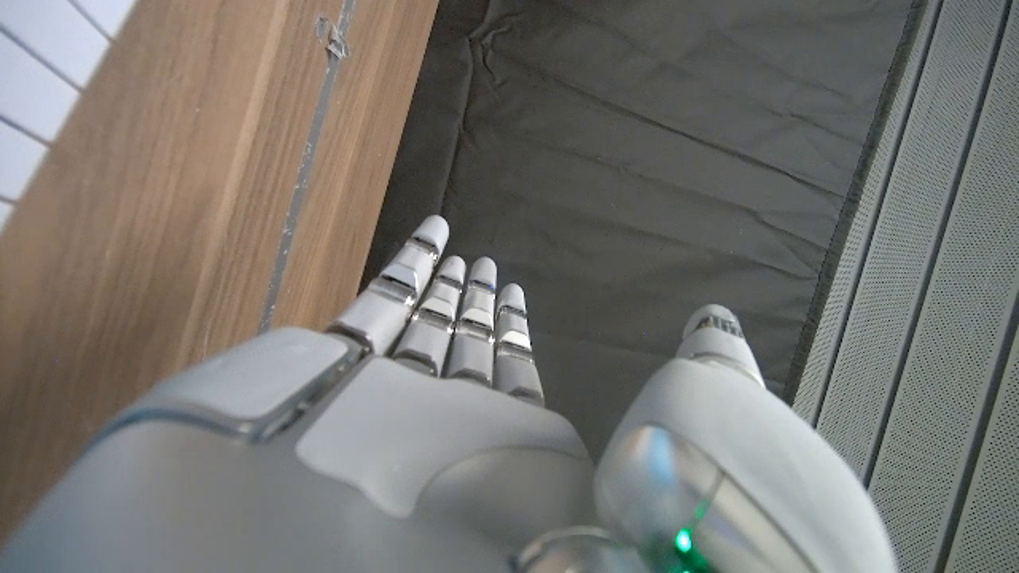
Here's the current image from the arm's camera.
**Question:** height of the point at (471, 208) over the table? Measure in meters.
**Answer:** 0.132

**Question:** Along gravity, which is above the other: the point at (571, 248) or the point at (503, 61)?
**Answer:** point at (571, 248)

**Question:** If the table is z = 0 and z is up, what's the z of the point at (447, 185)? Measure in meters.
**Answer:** 0.085

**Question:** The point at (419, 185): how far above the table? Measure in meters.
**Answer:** 0.044

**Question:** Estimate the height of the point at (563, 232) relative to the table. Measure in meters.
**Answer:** 0.293

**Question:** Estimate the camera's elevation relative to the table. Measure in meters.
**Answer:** 0.147

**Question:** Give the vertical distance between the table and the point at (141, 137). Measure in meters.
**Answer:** 0.000

